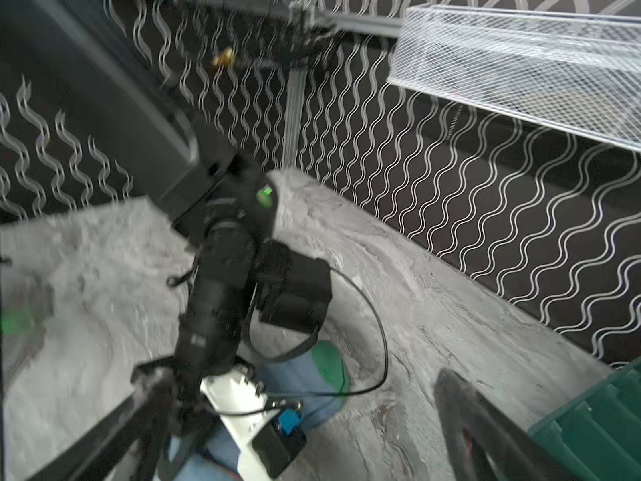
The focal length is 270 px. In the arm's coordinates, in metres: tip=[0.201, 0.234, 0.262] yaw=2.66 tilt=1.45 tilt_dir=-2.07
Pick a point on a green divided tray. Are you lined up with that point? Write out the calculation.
Green divided tray: at (613, 415)
Going straight down, the gripper lands: below the image
Error right in the image: about 0.389 m
Error up in the image: about 0.097 m
Image right, in the arm's axes = (cos(yaw), sin(yaw)) = (cos(2.66), sin(2.66)) = (-0.886, 0.463)
Image up, in the arm's axes = (-sin(yaw), cos(yaw)) = (-0.463, -0.886)
Move = error right * image right + error up * image up = 0.389 * (-0.886, 0.463) + 0.097 * (-0.463, -0.886) = (-0.390, 0.094) m
Goal = tip + move = (0.201, 0.234) + (-0.390, 0.094) = (-0.189, 0.328) m
Distance to move = sqrt((-0.390)^2 + 0.094^2) = 0.401 m
Lined up (within 0.02 m)? 0.401 >= 0.02, so no
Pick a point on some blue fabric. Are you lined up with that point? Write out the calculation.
Blue fabric: at (295, 374)
Going straight down, the gripper lands: below the image
Error right in the image: about 0.025 m
Error up in the image: about 0.152 m
Image right, in the arm's axes = (cos(yaw), sin(yaw)) = (cos(2.66), sin(2.66)) = (-0.886, 0.463)
Image up, in the arm's axes = (-sin(yaw), cos(yaw)) = (-0.463, -0.886)
Move = error right * image right + error up * image up = 0.025 * (-0.886, 0.463) + 0.152 * (-0.463, -0.886) = (-0.093, -0.123) m
Goal = tip + move = (0.201, 0.234) + (-0.093, -0.123) = (0.108, 0.111) m
Distance to move = sqrt((-0.093)^2 + (-0.123)^2) = 0.154 m
Lined up (within 0.02 m)? 0.154 >= 0.02, so no
